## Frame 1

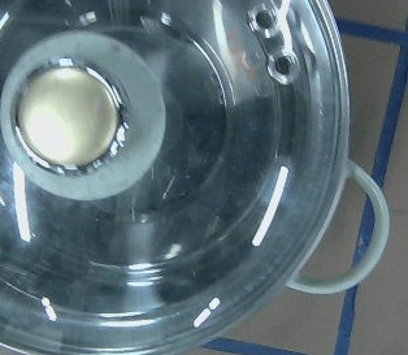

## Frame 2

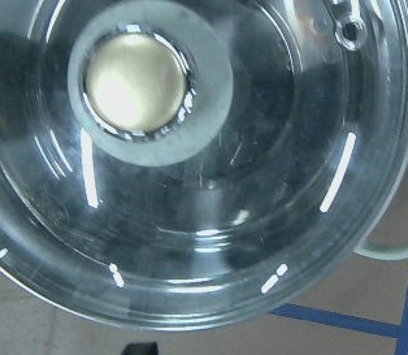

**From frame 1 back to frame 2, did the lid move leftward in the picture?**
No

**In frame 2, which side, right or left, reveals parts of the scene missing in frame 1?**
Left

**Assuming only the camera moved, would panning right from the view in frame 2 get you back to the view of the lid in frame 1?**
Yes

